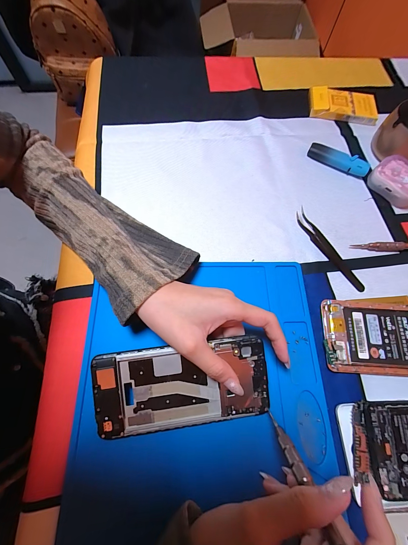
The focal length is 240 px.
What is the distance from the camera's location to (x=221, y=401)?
0.710ft

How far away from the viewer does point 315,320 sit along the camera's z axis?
260mm

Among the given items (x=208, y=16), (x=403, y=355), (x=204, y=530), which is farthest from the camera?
(x=208, y=16)

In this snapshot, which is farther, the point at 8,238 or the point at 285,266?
the point at 8,238

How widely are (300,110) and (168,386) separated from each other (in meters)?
0.430

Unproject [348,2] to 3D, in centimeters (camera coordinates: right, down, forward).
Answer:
(47.5, -88.6, 80.2)

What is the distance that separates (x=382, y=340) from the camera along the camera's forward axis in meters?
0.248

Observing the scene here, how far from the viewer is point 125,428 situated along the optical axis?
20.9cm

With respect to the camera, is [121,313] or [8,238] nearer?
[121,313]

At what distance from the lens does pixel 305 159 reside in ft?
1.155

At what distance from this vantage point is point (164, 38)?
78.5cm

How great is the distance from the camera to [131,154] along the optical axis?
34.1 cm

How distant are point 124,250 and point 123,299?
0.045m

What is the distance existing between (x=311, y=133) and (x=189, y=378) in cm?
38.2

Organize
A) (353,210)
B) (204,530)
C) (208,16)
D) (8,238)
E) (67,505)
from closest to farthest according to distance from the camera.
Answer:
1. (204,530)
2. (67,505)
3. (353,210)
4. (208,16)
5. (8,238)

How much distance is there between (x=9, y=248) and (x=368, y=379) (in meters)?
1.431

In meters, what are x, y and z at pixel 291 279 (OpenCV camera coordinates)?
(0.099, 0.008, 0.275)

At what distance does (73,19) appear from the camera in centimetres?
60.9

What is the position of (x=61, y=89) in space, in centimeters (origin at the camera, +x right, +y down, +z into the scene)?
(-43.7, -56.2, 75.1)

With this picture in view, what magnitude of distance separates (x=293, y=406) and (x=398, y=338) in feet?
0.426

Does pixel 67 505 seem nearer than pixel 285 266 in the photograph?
Yes

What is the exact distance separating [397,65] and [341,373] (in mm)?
550

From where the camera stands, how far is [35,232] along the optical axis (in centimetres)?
116.8
